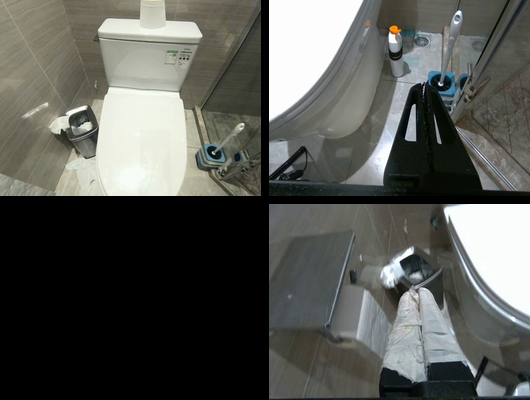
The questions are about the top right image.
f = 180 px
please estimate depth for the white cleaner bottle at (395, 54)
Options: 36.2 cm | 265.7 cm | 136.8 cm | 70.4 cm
70.4 cm
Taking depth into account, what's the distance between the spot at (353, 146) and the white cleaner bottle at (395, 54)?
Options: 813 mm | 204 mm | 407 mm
407 mm
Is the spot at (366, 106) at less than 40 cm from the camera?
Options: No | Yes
No
